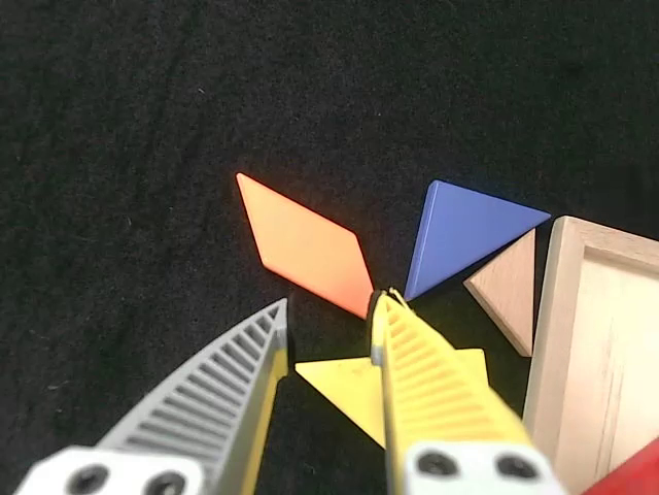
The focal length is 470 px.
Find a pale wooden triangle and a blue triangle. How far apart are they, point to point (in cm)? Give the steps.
Pale wooden triangle: pixel (511, 289), depth ≈ 17.3 cm
Blue triangle: pixel (463, 232), depth ≈ 17.4 cm
Gap in the image plane ≈ 2.7 cm
Depth gap = 17.4 - 17.3 = 0.1 cm
Total distance = √(gap in the image plane² + depth gap²) = √(2.7² + 0.1²) = 2.7 cm
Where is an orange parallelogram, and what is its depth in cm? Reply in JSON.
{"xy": [309, 248], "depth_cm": 17.1}
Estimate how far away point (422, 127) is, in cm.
18.8
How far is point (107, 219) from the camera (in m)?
0.17
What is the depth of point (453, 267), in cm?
17.1
